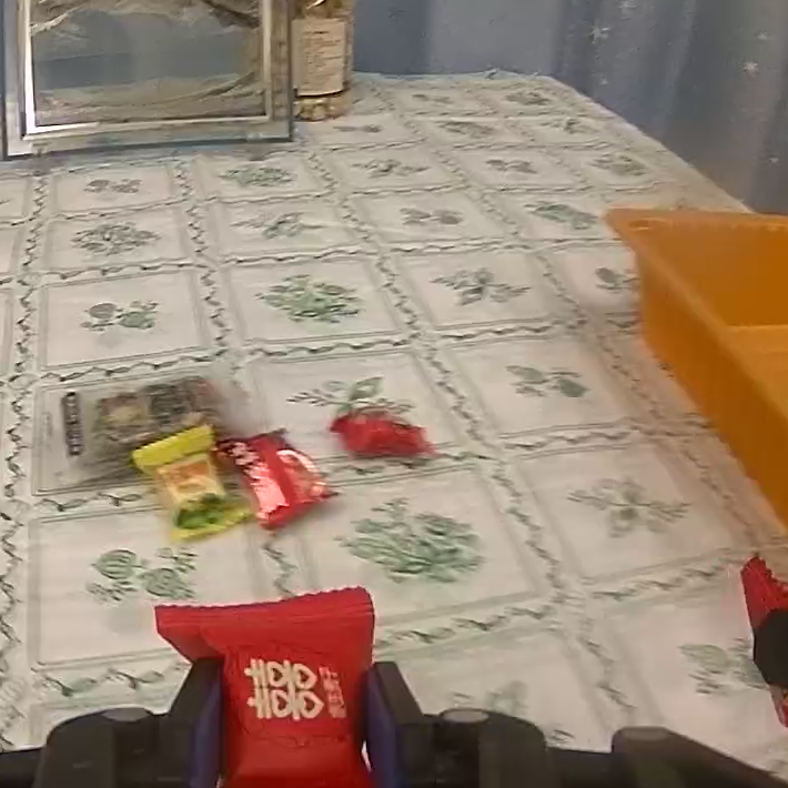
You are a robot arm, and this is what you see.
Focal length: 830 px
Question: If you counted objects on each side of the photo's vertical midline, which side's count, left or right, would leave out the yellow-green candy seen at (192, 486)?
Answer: right

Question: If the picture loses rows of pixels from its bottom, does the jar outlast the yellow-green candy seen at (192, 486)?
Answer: yes

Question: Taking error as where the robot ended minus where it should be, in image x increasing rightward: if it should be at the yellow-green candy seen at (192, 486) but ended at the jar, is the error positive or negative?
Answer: positive

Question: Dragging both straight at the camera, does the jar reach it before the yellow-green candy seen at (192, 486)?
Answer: no

